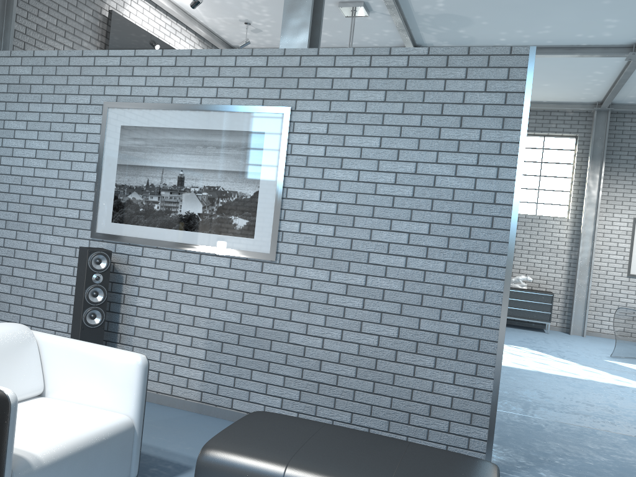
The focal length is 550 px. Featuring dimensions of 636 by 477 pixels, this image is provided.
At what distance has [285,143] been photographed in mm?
3592

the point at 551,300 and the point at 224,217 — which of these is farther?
the point at 551,300

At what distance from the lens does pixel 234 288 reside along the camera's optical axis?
371 centimetres

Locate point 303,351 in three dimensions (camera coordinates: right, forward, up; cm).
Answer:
(-9, 354, -73)

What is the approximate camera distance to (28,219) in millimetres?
4289

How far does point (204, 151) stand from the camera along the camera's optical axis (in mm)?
3785

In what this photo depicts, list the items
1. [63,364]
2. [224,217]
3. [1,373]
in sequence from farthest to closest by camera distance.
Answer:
[224,217] > [63,364] > [1,373]

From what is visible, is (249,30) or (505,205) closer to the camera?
(505,205)

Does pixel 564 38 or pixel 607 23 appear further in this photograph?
pixel 564 38

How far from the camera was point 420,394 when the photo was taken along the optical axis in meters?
3.30

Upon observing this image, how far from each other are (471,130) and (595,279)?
7593 mm

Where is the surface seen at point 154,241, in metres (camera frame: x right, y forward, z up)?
(-1.16, 3.89, -0.02)

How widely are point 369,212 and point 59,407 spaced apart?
1.99 m

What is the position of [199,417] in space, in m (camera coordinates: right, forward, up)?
(-0.80, 3.70, -1.20)

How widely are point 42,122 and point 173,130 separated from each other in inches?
46.9

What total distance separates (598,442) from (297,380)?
91.0 inches

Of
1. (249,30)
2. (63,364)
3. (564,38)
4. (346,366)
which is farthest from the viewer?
(249,30)

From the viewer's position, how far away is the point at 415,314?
332 centimetres

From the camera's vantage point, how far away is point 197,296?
3798 millimetres

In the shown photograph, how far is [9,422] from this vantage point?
6.27 feet

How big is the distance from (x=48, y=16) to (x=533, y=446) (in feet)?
18.8

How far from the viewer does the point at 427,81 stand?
3.33 m

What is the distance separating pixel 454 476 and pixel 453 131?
6.24 feet
